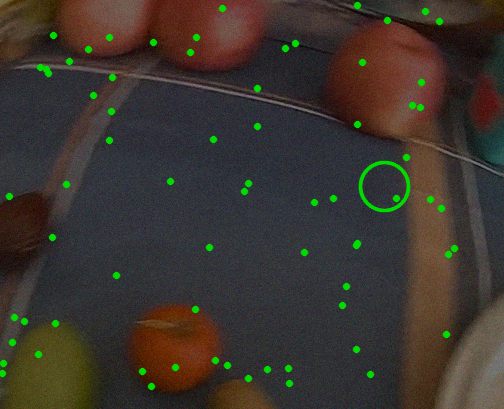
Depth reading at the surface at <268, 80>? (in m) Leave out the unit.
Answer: 0.327
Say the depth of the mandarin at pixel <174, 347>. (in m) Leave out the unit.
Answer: 0.173
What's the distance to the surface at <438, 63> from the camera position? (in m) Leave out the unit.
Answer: 0.282
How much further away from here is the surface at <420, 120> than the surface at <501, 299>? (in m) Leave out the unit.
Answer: 0.085
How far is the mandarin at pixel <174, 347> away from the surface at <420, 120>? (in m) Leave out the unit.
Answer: 0.208
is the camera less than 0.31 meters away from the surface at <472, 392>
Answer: Yep.
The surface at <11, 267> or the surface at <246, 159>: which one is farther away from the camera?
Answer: surface at <246, 159>
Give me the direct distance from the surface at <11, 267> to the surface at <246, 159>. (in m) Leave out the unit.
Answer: 0.138
